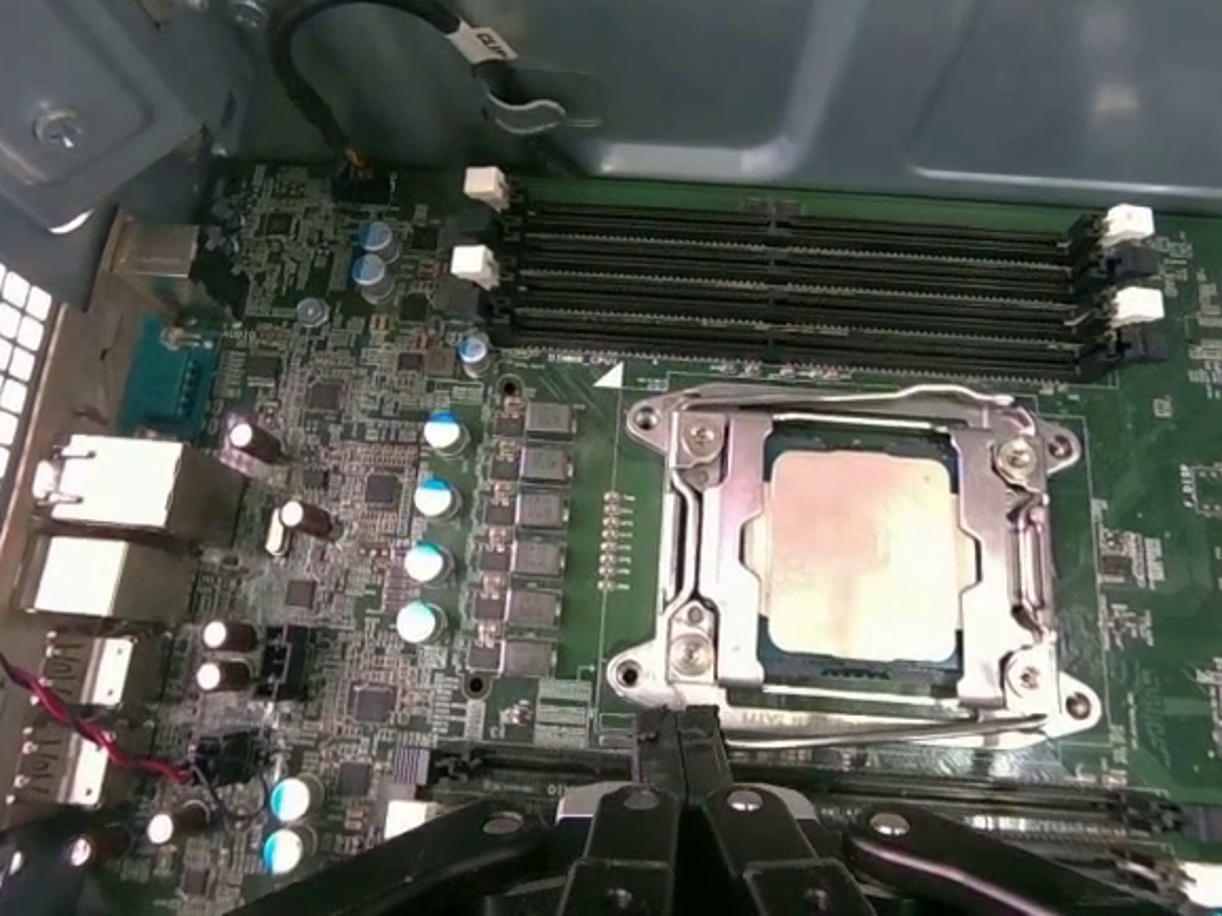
Question: Quick one: depth of the cpu?
Answer: I'd estimate 6.9 inches.

